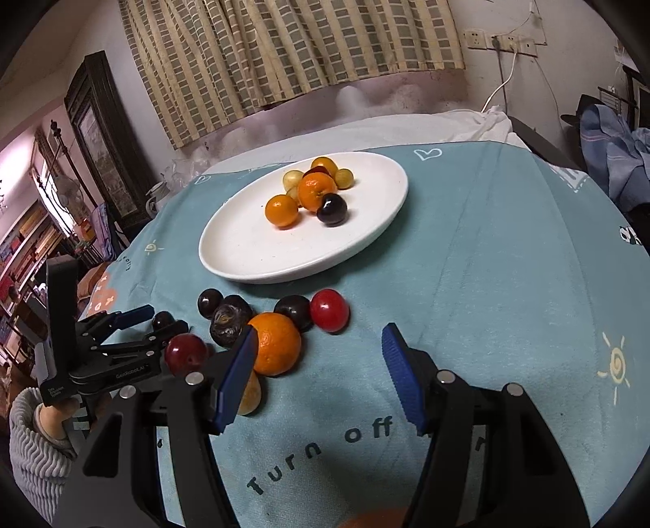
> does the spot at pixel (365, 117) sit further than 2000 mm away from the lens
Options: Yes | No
No
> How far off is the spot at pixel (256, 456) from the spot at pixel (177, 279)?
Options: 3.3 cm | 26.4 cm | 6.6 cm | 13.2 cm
26.4 cm
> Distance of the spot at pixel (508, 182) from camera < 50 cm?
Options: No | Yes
Yes
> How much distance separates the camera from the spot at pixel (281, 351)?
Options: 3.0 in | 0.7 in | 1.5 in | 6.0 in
6.0 in
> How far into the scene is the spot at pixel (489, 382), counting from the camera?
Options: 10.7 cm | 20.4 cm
10.7 cm
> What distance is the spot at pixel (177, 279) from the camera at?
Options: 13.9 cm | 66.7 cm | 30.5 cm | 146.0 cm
30.5 cm
